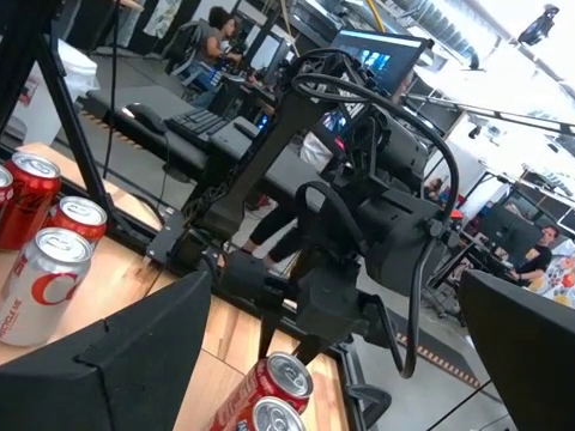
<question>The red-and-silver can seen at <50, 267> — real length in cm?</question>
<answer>13.1</answer>
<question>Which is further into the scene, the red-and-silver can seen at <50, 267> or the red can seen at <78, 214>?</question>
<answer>red can</answer>
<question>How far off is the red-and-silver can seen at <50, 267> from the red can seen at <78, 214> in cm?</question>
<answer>9.7</answer>
